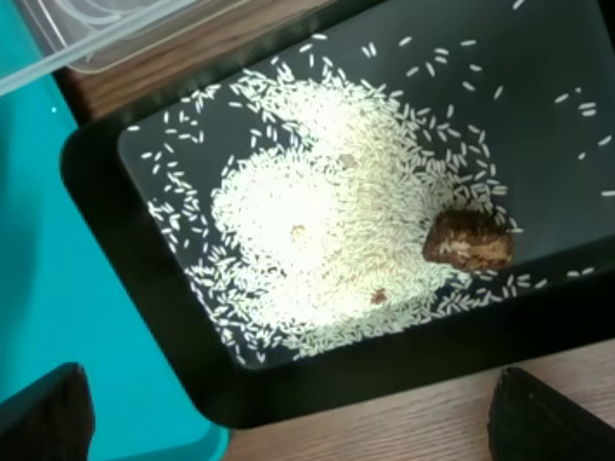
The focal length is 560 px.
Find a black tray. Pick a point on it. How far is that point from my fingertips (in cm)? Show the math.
Where the fingertips would meet: pixel (286, 396), depth ≈ 9.5 cm
Black tray: pixel (582, 37), depth ≈ 24.7 cm
Ahead = object depth - fingertip depth = 24.7 - 9.5 = 15.2 cm
Right of the fingertips ≈ 13.0 cm
Down from the fingertips ≈ -10.2 cm
Distance = sqrt(ahead^2 + right^2 + down^2) = sqrt(15.2^2 + 13.0^2 + (-10.2)^2) = 22.5 cm
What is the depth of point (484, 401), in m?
0.322
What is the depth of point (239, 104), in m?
0.291
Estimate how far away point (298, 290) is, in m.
0.319
